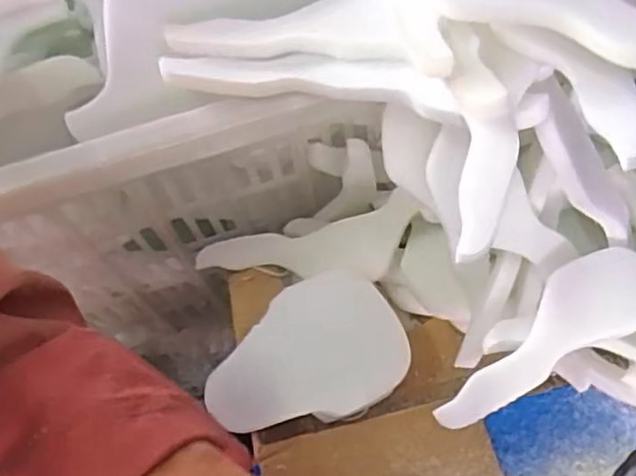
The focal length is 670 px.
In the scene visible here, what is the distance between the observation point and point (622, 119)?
1.015 ft

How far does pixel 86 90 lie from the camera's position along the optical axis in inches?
19.38

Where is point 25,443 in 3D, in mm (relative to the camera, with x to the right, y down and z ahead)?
(-121, 86, 282)

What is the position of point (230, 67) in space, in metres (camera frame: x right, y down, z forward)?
(-0.056, -0.110, 0.453)

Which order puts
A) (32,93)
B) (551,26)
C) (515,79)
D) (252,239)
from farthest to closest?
(252,239)
(32,93)
(515,79)
(551,26)

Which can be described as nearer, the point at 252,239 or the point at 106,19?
the point at 106,19

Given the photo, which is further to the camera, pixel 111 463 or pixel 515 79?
pixel 515 79

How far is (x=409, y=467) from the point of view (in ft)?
1.455

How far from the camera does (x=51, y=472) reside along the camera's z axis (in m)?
0.274

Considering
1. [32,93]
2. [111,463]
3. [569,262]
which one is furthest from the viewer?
[32,93]

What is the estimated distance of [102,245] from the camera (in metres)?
0.570

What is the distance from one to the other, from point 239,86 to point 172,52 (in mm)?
53

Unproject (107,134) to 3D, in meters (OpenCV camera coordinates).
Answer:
(-0.136, -0.067, 0.456)

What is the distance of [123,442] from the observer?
0.279m

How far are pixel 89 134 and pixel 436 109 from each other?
0.228 metres

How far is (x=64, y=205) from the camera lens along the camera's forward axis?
1.687ft

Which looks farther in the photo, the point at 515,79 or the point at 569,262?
the point at 569,262

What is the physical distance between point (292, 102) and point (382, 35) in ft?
0.232

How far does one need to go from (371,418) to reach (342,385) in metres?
0.035

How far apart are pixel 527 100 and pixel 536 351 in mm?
152

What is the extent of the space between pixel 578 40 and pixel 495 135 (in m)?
0.060

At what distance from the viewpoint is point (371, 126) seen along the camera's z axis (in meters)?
0.537

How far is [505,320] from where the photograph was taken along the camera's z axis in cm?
43.0
